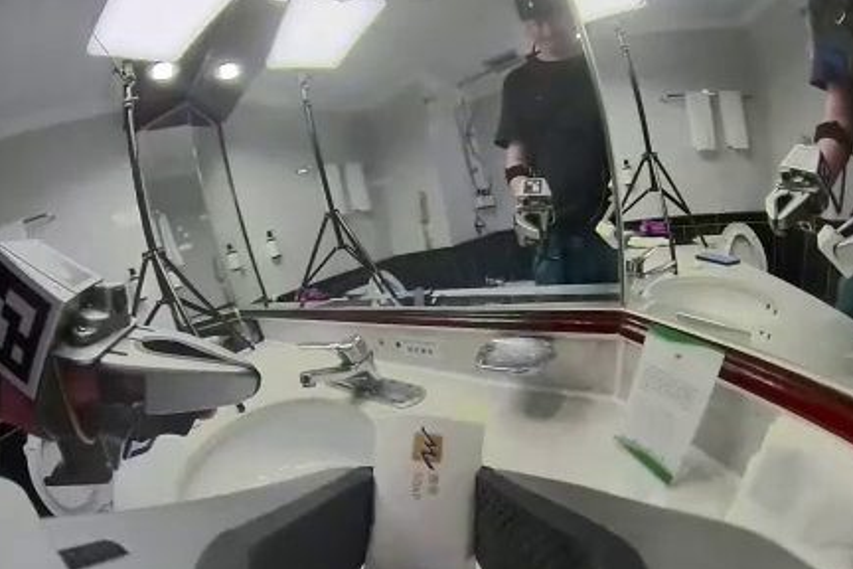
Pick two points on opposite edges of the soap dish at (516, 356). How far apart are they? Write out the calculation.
True size ≈ 11.0 cm
Opposite edges: (476, 356), (553, 356)
Apparent size = 553 - 476 = 77 px
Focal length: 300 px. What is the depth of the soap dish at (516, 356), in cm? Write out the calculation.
Depth = focal length · true size / apparent size = 300 · 11.0 / 77 = 42.9 cm
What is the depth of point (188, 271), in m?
1.54
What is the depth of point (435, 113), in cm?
192.9
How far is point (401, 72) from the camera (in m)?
1.76
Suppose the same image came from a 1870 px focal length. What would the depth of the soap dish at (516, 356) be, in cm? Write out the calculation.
Depth = focal length · true size / apparent size = 1870 · 11.0 / 77 = 267.1 cm
